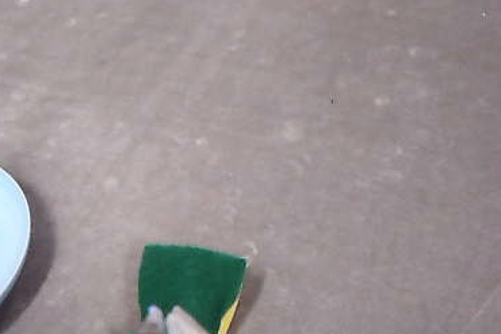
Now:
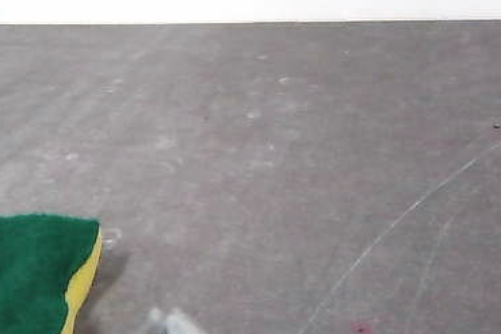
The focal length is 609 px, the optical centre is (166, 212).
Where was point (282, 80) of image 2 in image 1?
[412, 51]
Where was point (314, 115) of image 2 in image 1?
[445, 110]
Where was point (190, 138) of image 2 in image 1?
[317, 129]
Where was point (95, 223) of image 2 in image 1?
[241, 260]
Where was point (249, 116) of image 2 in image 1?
[377, 104]
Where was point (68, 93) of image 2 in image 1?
[190, 49]
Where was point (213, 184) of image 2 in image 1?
[341, 196]
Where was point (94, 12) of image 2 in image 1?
out of view
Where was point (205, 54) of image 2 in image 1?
[329, 1]
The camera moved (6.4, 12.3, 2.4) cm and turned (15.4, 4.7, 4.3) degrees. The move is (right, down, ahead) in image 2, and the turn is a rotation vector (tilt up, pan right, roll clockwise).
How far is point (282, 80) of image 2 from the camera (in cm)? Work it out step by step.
In image 1: (412, 51)
Lens distortion: small
With the camera's turn undone = (412, 51) rotated by (-15.4, -4.7, -4.3) degrees = (342, 205)
Disparity in y = 205 - 80 = 125 px
Pixels from centre = 205 - 212 = -7 px
Depth = (focal length × move down - pixels from centre × move ahead) / disparity = (609 × 12.3 - (-7) × 2.4) / 125 = (7490.7 - (-16.8)) / 125 = 7507.5 / 125 = 60.1 cm
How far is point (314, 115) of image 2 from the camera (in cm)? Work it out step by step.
In image 1: (445, 110)
Lens distortion: small
With the camera's turn undone = (445, 110) rotated by (-15.4, -4.7, -4.3) degrees = (381, 257)
Disparity in y = 257 - 115 = 142 px
Pixels from centre = 257 - 212 = 45 px
Depth = (focal length × move down - pixels from centre × move ahead) / disparity = (609 × 12.3 - 45 × 2.4) / 142 = (7490.7 - 108) / 142 = 7382.7 / 142 = 52.0 cm
